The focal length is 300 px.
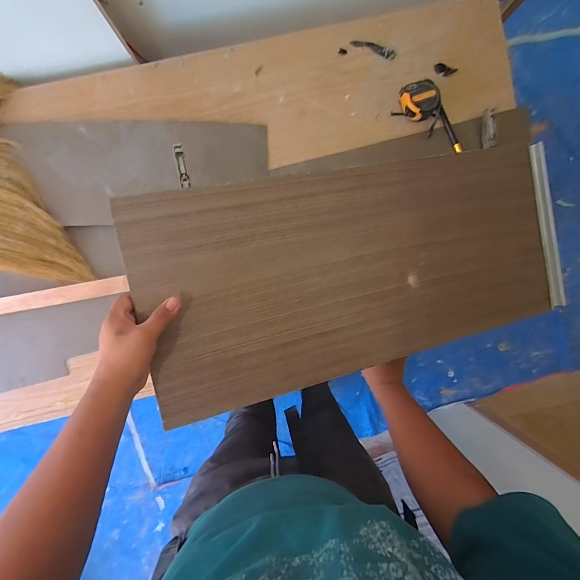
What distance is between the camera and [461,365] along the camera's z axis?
1.272 meters

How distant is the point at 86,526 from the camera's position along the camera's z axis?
0.313 meters

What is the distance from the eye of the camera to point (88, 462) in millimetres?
318

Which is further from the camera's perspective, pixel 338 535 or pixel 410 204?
pixel 410 204

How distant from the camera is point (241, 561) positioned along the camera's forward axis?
0.782 ft

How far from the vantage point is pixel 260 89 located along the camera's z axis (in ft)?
1.856

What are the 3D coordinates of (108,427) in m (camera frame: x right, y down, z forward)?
(-0.202, 0.153, 0.337)

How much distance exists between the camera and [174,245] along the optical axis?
412 mm

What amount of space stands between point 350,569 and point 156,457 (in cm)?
129.5

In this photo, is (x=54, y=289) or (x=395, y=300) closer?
(x=395, y=300)

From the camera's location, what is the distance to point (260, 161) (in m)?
0.573

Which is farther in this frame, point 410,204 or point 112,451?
point 410,204

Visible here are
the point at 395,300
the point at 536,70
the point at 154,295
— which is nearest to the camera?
the point at 154,295

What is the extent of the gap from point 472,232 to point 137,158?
60.8 cm

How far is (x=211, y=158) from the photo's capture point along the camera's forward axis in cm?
55.8

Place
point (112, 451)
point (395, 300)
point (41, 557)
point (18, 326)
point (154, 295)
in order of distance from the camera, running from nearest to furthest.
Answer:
point (41, 557) < point (112, 451) < point (154, 295) < point (395, 300) < point (18, 326)

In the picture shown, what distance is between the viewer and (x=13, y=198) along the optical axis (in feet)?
1.723

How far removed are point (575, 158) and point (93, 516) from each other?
6.334ft

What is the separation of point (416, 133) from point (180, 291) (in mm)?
519

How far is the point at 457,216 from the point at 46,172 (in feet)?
2.400

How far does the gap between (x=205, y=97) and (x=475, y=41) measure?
527 mm

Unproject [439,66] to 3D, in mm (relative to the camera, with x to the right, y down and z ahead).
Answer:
(285, -426, 578)

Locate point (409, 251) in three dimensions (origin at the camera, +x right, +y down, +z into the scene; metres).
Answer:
(0.199, -0.065, 0.505)
